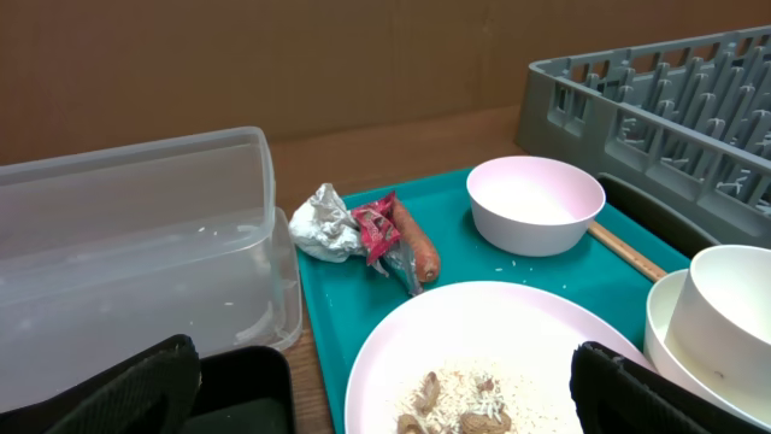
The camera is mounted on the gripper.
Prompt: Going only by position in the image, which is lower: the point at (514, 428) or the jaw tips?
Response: The point at (514, 428).

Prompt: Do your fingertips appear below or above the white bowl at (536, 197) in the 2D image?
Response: Below.

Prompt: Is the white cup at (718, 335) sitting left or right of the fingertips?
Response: Right.

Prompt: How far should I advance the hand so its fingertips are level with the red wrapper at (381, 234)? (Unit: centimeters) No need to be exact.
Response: About 20 cm.

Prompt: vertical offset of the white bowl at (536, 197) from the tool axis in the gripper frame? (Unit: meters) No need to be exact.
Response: Down 0.08 m.

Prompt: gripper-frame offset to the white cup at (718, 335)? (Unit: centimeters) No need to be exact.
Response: Right 18 cm, then down 7 cm, then forward 9 cm.

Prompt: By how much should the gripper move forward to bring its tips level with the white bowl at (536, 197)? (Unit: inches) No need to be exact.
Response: About 11 in.

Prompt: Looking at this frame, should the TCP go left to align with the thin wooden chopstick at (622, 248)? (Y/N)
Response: N.

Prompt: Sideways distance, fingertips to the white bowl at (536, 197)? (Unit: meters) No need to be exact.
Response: Right 0.15 m.

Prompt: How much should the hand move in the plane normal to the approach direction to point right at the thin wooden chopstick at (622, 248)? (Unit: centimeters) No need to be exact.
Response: Right 21 cm, then down 10 cm.

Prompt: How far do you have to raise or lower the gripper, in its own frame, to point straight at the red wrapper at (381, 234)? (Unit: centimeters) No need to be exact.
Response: Down 7 cm.

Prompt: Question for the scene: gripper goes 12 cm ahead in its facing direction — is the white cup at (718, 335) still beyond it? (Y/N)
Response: N.

